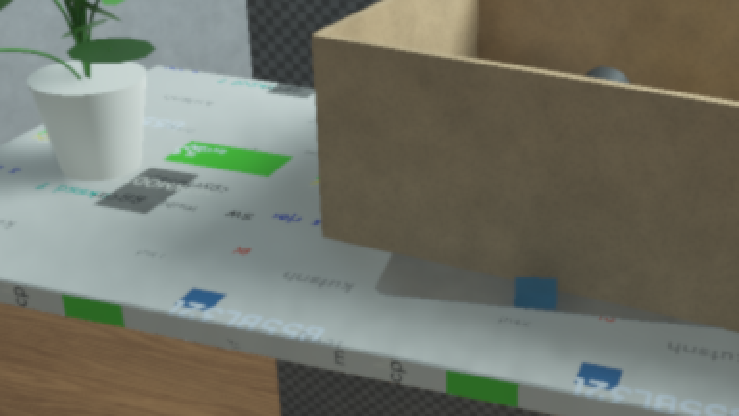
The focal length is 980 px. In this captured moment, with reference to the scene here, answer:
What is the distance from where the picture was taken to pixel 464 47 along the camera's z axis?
127.8 centimetres

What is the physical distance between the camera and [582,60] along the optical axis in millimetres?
1250

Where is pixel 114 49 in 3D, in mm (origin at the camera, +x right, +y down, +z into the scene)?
(-256, -163, 1068)

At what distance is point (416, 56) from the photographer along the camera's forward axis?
91.6 cm

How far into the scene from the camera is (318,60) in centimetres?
97.1

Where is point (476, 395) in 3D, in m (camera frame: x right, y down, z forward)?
(0.092, 0.162, 0.846)

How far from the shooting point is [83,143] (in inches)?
46.02

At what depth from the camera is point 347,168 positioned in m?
1.009

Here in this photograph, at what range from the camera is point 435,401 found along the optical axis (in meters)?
2.013

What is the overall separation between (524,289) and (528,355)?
0.083 meters

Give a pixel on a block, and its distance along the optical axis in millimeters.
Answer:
(535, 293), 913 millimeters

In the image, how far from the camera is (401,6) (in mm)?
1096

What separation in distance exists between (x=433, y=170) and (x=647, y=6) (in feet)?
1.359
